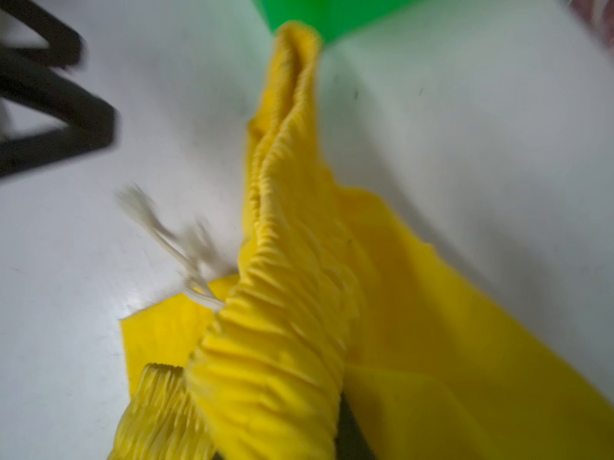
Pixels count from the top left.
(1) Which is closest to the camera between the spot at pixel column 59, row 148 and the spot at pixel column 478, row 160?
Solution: spot at pixel column 59, row 148
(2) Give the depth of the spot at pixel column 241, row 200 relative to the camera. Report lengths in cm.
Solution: 22.5
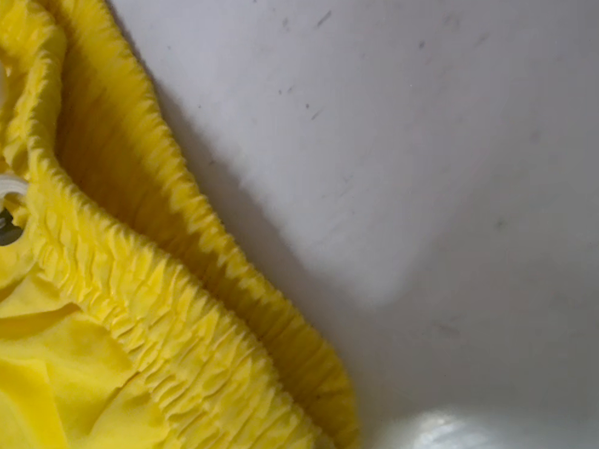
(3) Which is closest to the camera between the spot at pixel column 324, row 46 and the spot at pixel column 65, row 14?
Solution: spot at pixel column 324, row 46
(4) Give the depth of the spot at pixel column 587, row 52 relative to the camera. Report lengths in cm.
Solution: 7.0
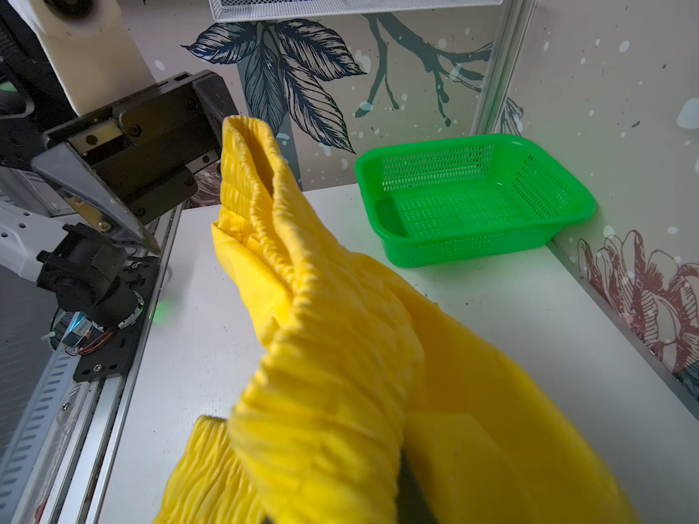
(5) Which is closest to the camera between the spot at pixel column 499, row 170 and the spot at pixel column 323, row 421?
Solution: spot at pixel column 323, row 421
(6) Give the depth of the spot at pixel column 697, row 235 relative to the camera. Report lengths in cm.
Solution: 37.5
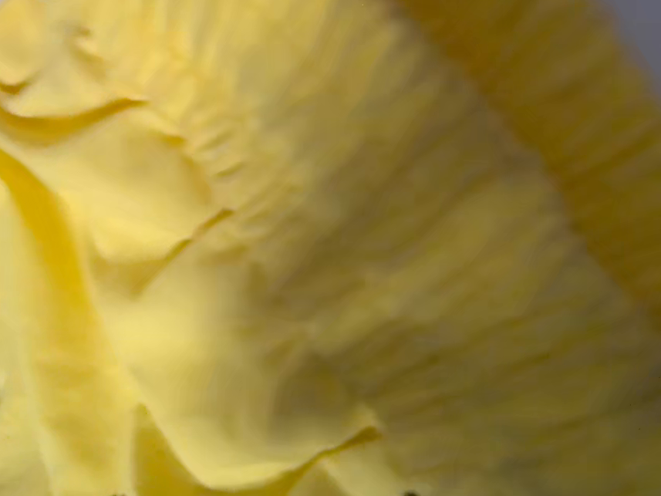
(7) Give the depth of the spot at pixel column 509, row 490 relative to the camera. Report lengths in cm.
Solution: 8.3
